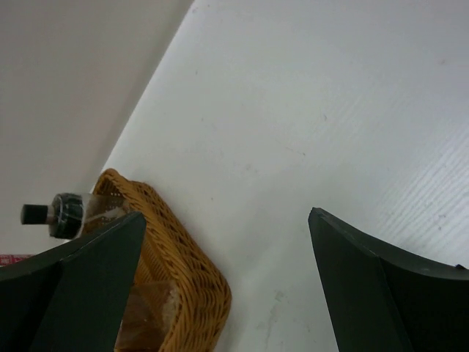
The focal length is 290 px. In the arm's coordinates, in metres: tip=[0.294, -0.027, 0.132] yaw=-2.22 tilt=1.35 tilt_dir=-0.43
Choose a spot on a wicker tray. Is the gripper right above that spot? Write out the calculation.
Wicker tray: pixel (171, 256)
Spot straight below the gripper: (335, 242)
Offset right in the picture ~ -0.125 m
Offset up in the picture ~ -0.004 m
Picture right, in the arm's axes = (cos(yaw), sin(yaw)) = (cos(-2.22), sin(-2.22)) = (-0.605, -0.797)
Picture up, in the arm's axes = (-sin(yaw), cos(yaw)) = (0.797, -0.605)
Move = offset right * picture right + offset up * picture up = -0.125 * (-0.605, -0.797) + (-0.004) * (0.797, -0.605) = (0.072, 0.102) m
Target = tip + move = (0.294, -0.027) + (0.072, 0.102) = (0.366, 0.075) m
Length of the move = sqrt(0.072**2 + 0.102**2) = 0.125 m
Lined up (within 0.02 m)? 0.125 >= 0.02, so no
